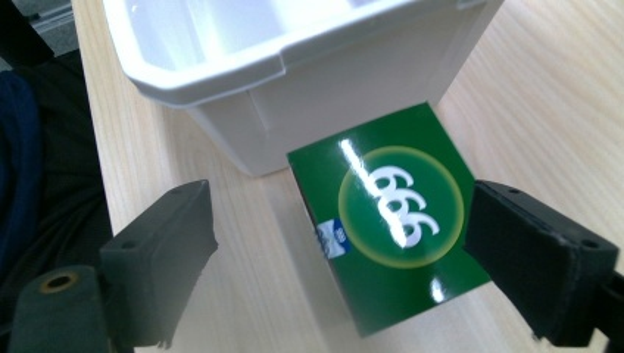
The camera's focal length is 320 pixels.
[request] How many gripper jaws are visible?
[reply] Two jaws
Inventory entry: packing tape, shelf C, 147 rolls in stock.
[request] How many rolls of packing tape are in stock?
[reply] There are 147 rolls of packing tape in stock.
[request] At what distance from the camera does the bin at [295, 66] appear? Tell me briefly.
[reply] Seen from the camera, the bin at [295, 66] lies at a depth of 12.2 centimeters.
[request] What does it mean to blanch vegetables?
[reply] Boil briefly, then chill quickly
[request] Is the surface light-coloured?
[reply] Yes
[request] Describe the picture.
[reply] A green box with a white logo sits on a light wood-grain surface between two dark gripper jaws, next to a white plastic container.
